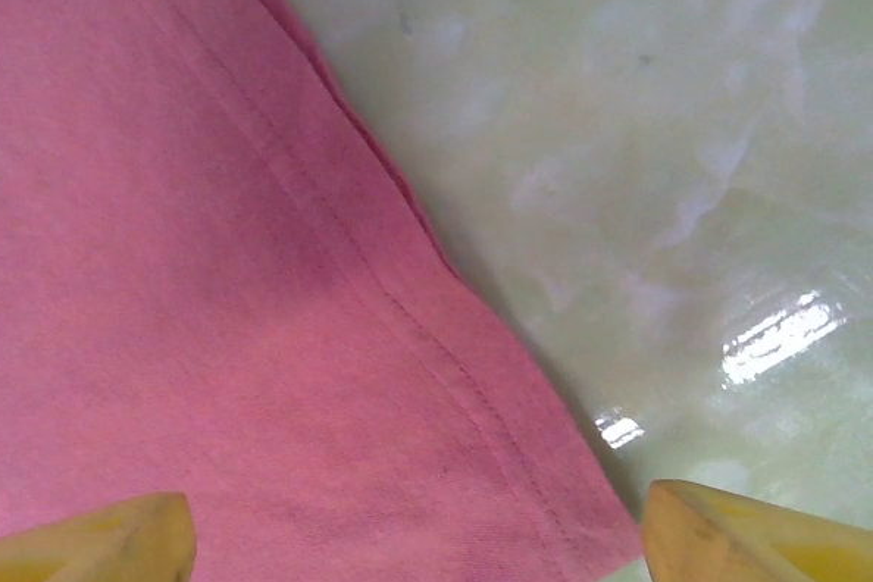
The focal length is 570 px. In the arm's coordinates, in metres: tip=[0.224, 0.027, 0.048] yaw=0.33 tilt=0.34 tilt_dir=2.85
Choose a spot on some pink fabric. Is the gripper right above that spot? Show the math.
Pink fabric: pixel (199, 296)
Going straight down, the gripper lands at: (462, 414)
Error right in the picture ≈ -0.064 m
Error up in the picture ≈ 0.025 m
Picture right, in the arm's axes = (cos(yaw), sin(yaw)) = (cos(0.33), sin(0.33)) = (0.946, 0.324)
Picture up, in the arm's axes = (-sin(yaw), cos(yaw)) = (-0.324, 0.946)
Move = error right × picture right + error up × picture up = -0.064 × (0.946, 0.324) + 0.025 × (-0.324, 0.946) = (-0.069, 0.003) m
Goal = tip + move = (0.224, 0.027) + (-0.069, 0.003) = (0.155, 0.030) m
Length of the move = √((-0.069)² + 0.003²) = 0.069 m
Lined up (within 0.02 m)? 0.069 ≥ 0.02, so no
